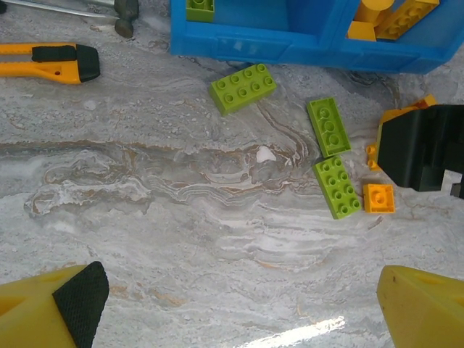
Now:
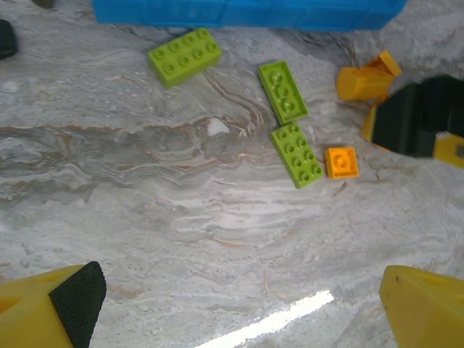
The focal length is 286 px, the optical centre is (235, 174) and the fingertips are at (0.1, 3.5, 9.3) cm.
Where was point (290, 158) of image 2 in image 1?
[330, 190]
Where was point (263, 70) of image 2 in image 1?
[312, 105]
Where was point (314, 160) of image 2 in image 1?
[353, 194]
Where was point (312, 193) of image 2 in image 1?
[348, 224]
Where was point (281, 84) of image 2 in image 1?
[328, 119]
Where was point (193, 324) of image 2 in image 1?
[229, 337]
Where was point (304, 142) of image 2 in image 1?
[345, 176]
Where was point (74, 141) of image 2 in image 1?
[138, 157]
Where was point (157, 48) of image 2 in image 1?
[220, 80]
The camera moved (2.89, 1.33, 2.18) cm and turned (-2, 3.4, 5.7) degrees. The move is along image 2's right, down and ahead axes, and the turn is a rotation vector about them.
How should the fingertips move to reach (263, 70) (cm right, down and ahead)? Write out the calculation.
Match in image 1: (312, 105)
Lens distortion: small
With the camera's turn undone = (312, 105) rotated by (2, -3.4, -5.7) degrees = (287, 89)
Shift in x = 287 - 263 = 24 px
Pixels from centre = 287 - 235 = 52 px
Depth = (focal length * move right - pixels from centre * move ahead) / shift = (286 * 2.89 - 52 * 2.18) / 24 = (826.54 - 113.36) / 24 = 713.18 / 24 = 29.7 cm
Right of the camera = (x - centre x) * depth / focal length = (263 - 235) * 29.7 / 286 = 2.9 cm
Down from the camera = (y - centre y) * depth / focal length = (70 - 174) * 29.7 / 286 = -10.8 cm
From the fingertips = (right, down, depth) - fingertips = (2.9, -10.8, 29.7) - (0.1, 3.5, 9.3) = (2.8, -14.3, 20.4) cm
Between the fingers? no
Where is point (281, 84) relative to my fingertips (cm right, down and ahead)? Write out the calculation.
Match in image 1: (328, 119)
Lens distortion: small
With the camera's turn undone = (328, 119) rotated by (2, -3.4, -5.7) degrees = (304, 102)
Shift in x = 304 - 281 = 23 px
Pixels from centre = 304 - 235 = 69 px
Depth = (focal length * move right - pixels from centre * move ahead) / shift = (286 * 2.89 - 69 * 2.18) / 23 = (826.54 - 150.42) / 23 = 676.12 / 23 = 29.4 cm
Right of the camera = (x - centre x) * depth / focal length = (281 - 235) * 29.4 / 286 = 4.7 cm
Down from the camera = (y - centre y) * depth / focal length = (84 - 174) * 29.4 / 286 = -9.3 cm
From the fingertips = (right, down, depth) - fingertips = (4.7, -9.3, 29.4) - (0.1, 3.5, 9.3) = (4.6, -12.8, 20.1) cm
Between the fingers? no
